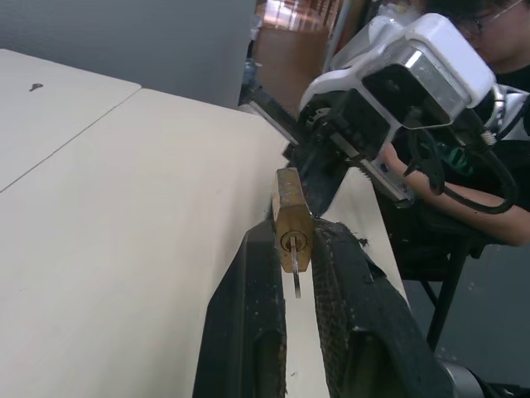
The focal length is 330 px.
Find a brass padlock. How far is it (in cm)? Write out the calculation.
Position in the image: (291, 228)
Endpoints: (274, 223), (311, 217)
Apparent size = sqrt((311 - 274)^2 + (223 - 217)^2) = 37 px
Physical size ≈ 1.1 cm
Depth = focal length * physical size / apparent size = 330 * 1.1 / 37 = 9.8 cm
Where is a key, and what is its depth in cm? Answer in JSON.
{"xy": [296, 267], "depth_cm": 9.4}
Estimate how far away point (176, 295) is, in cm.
24.3
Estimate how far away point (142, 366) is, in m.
0.20
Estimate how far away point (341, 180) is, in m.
0.20
